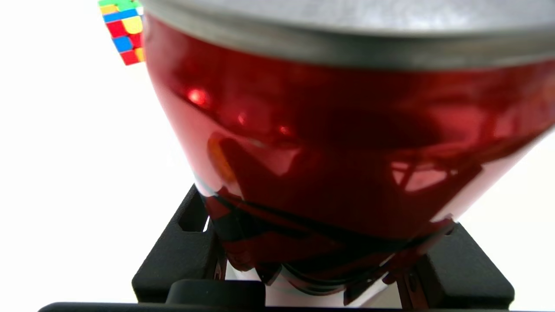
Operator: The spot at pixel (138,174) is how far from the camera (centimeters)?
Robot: Roughly 27.7cm.
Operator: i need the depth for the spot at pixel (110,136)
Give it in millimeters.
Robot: Roughly 306mm.
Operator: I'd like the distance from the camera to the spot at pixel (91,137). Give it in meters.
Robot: Roughly 0.303m.
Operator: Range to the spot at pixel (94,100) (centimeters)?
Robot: Roughly 33.9cm.
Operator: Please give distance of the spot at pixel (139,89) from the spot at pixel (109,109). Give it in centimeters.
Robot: Roughly 4.4cm.
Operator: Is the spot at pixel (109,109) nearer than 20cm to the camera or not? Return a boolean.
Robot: False
